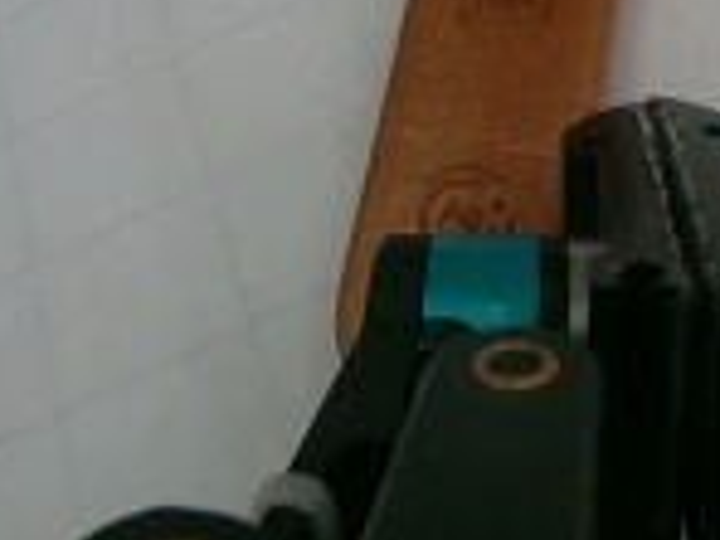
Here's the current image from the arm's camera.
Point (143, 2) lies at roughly 14.7 centimeters from the camera.
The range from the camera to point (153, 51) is 14.3 centimeters.
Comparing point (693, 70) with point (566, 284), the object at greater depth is point (693, 70).
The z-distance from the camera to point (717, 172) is 7.8 centimeters.
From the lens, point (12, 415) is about 13.0 centimeters away.
